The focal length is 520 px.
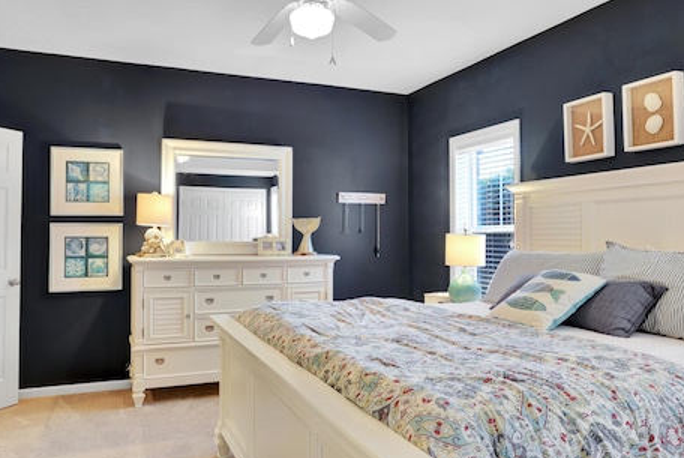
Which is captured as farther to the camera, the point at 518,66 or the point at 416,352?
the point at 518,66

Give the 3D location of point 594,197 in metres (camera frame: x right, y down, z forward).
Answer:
(1.55, -0.20, 3.28)

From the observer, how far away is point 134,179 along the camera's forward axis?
424cm

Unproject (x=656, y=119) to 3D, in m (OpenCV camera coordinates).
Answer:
(1.77, -0.62, 3.02)

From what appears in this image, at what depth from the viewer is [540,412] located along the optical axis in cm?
134

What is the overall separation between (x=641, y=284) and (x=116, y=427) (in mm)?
3140

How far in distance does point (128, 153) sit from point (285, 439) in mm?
3106

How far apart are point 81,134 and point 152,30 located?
3.69 feet

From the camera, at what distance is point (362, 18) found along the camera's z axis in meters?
2.73

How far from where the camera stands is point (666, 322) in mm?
2294

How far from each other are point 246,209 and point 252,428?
2567mm

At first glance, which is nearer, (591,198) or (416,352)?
(416,352)

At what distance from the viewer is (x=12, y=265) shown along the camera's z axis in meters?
3.73

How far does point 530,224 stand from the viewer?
3.75 meters

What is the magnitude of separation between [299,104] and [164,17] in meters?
1.72

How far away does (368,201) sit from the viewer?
5.15 metres

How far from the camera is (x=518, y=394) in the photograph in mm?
1374

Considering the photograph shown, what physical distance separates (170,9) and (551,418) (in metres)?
3.11

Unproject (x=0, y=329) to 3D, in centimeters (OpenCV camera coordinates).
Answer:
(-246, 72, 365)

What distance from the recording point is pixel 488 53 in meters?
4.22

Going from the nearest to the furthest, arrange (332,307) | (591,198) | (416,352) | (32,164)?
(416,352)
(332,307)
(591,198)
(32,164)

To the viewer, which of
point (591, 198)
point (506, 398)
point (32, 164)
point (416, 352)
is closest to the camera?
point (506, 398)

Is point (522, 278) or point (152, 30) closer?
point (522, 278)
